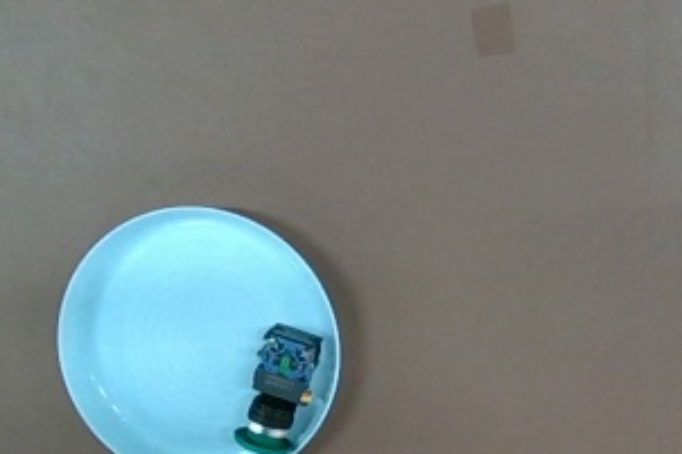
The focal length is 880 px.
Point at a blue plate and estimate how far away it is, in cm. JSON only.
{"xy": [172, 299], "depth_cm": 57.4}
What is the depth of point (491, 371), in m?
0.572
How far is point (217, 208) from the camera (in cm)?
56.2
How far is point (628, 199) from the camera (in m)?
0.548
